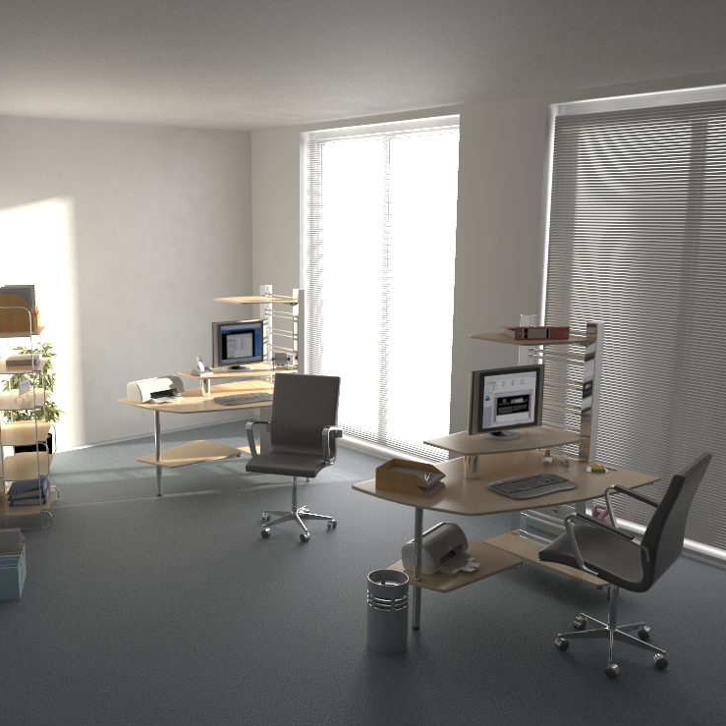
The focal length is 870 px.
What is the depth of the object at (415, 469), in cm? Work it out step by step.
Opposite edges: (376, 469), (443, 478)
True size ≈ 36.4 cm
Apparent size = √((443 - 376)² + (478 - 469)²) = 68 px
Distance = focal length × true size / apparent size = 870 × 36.4 / 68 = 465.7 cm
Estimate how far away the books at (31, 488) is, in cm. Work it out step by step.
Opposite edges: (9, 488), (50, 488)
True size ≈ 30.2 cm
Apparent size = 50 - 9 = 41 px
Distance = focal length × true size / apparent size = 870 × 30.2 / 41 = 640.8 cm
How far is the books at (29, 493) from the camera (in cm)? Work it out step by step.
Opposite edges: (7, 494), (50, 488)
True size ≈ 31.9 cm
Apparent size = √((50 - 7)² + (494 - 488)²) = 43 px
Distance = focal length × true size / apparent size = 870 × 31.9 / 43 = 645.4 cm
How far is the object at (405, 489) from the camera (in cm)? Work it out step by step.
Opposite edges: (375, 486), (444, 487)
True size ≈ 36.8 cm
Apparent size = √((444 - 375)² + (487 - 486)²) = 69 px
Distance = focal length × true size / apparent size = 870 × 36.8 / 69 = 464.0 cm
